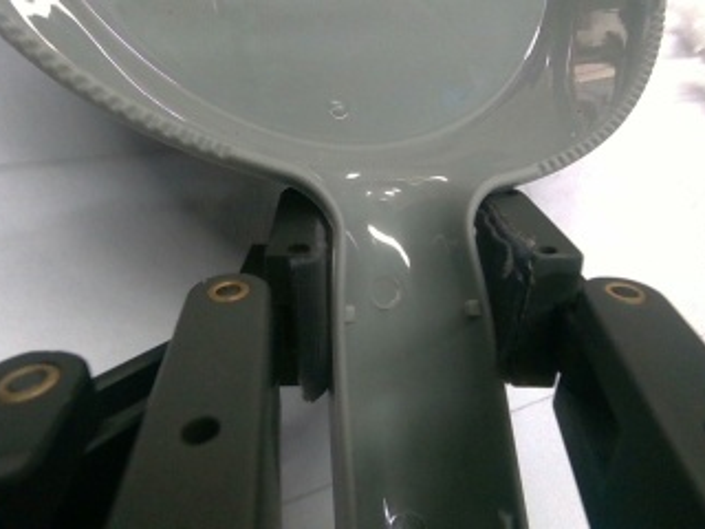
Between the grey dustpan at pixel x=342, y=67 and point x=439, y=210, the nearer to the camera turns out to be point x=439, y=210.
In this image, the depth of point x=7, y=333 is roughly 4.1 inches.
Between point x=556, y=159 and point x=549, y=93, the one lying at greater depth is point x=549, y=93.
